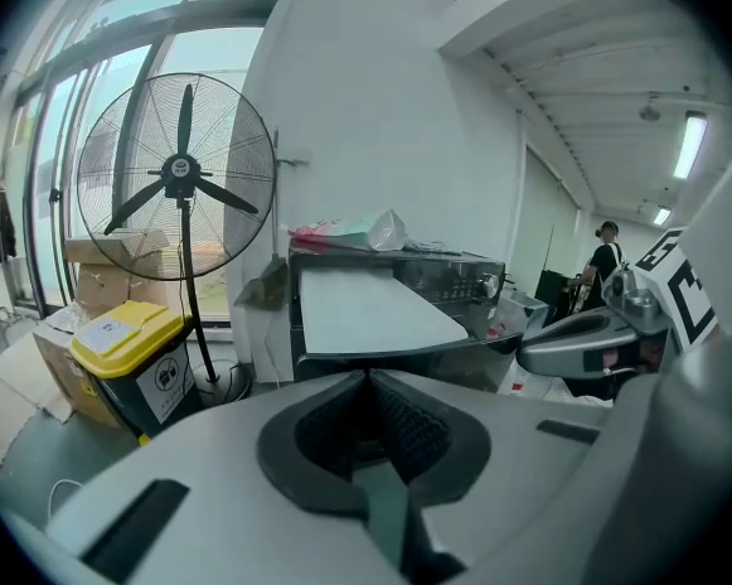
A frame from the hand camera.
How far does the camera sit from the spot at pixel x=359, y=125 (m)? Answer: ~0.829 metres
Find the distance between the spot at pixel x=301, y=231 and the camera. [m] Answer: ~0.419 metres
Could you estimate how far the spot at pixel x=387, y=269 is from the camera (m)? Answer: ~0.356 metres
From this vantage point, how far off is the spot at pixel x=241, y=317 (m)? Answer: ~0.944 metres
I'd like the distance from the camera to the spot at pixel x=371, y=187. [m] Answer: ~0.985 metres
